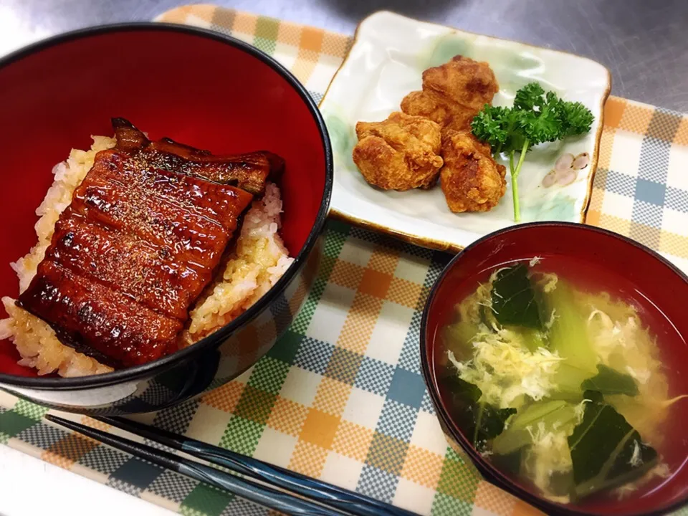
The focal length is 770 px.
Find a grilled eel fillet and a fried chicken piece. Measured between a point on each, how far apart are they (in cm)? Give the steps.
Grilled eel fillet: at (142, 244), depth ≈ 33.1 cm
Fried chicken piece: at (453, 93), depth ≈ 43.3 cm
Difference across the image ≈ 17.2 cm
Depth difference = 43.3 - 33.1 = 10.2 cm
Total distance = √(difference across the image² + depth difference²) = √(17.2² + 10.2²) = 20.0 cm
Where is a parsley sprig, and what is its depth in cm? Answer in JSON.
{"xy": [528, 127], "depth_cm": 40.9}
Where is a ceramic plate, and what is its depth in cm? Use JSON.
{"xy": [400, 74], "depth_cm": 46.1}
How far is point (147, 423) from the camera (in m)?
0.344
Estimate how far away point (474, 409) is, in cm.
31.4
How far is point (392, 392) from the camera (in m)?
0.353
